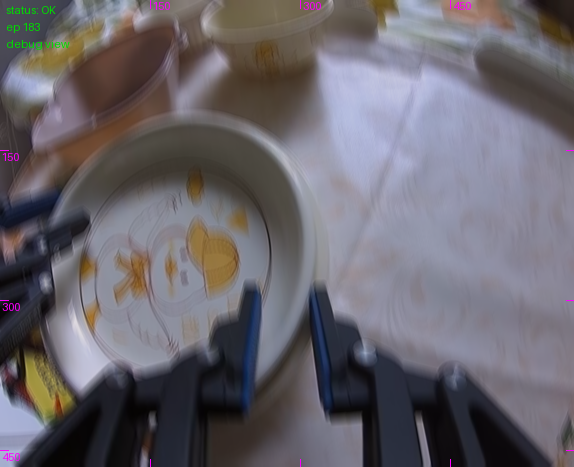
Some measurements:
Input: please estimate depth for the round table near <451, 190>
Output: About 17.1 cm
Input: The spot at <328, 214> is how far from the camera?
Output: About 17.7 cm
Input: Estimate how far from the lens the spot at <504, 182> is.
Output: About 16.7 cm
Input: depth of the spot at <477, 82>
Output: About 19.9 cm
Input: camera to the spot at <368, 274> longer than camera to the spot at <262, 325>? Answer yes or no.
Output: Yes
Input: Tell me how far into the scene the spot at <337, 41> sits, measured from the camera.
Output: About 23.5 cm
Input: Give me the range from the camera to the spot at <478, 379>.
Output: About 12.7 cm
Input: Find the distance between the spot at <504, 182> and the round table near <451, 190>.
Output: About 4.7 cm
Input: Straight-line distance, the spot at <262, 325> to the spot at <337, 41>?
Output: About 25.0 cm
